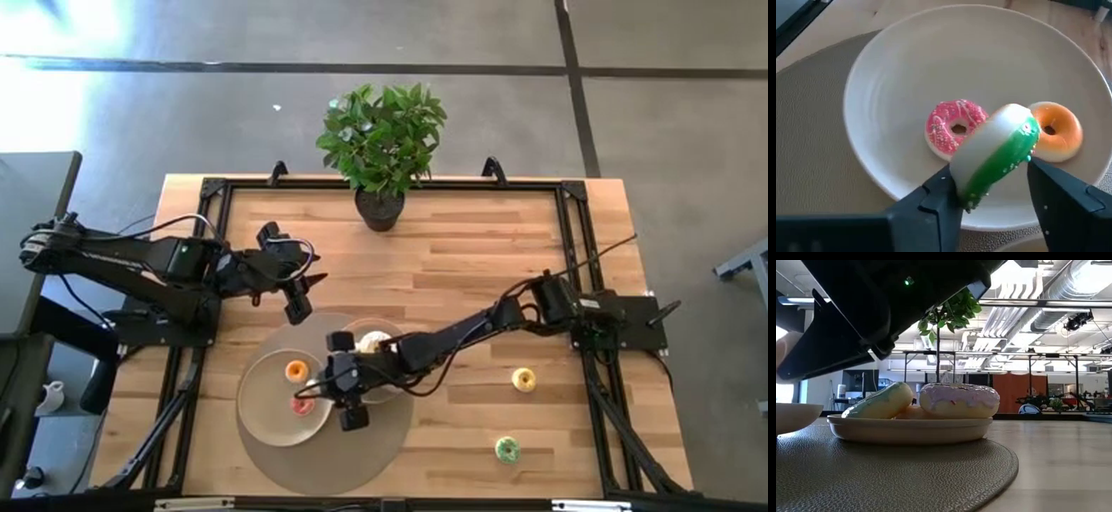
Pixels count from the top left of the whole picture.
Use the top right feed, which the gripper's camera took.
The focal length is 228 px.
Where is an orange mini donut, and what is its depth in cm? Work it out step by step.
Pixel: (1057, 131)
Opposite edges: (1054, 102), (1060, 162)
Apparent span = √((1060 - 1054)² + (162 - 102)²) = 60 px
Actual span ≈ 4.9 cm
Depth = focal length · actual span / apparent span = 228 · 4.9 / 60 = 18.6 cm
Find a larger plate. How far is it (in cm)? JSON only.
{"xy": [891, 83], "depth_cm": 18.8}
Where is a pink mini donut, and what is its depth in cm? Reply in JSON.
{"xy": [954, 127], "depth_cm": 17.5}
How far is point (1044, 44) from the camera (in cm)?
22.5
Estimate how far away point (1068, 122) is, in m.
0.18
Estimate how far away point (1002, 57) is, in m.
0.22
